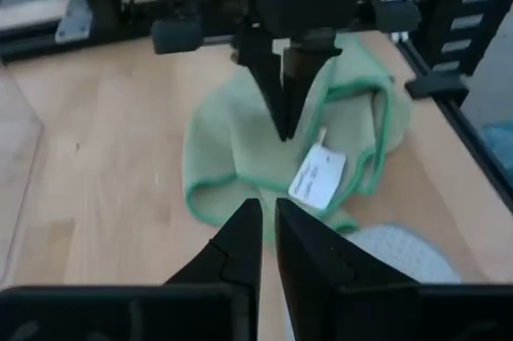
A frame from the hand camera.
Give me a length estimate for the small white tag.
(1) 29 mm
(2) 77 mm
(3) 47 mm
3

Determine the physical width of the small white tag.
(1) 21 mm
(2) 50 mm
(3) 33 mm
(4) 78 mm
3

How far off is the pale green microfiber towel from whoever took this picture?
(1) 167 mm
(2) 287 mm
2

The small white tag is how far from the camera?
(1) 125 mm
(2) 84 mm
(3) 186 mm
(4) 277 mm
4

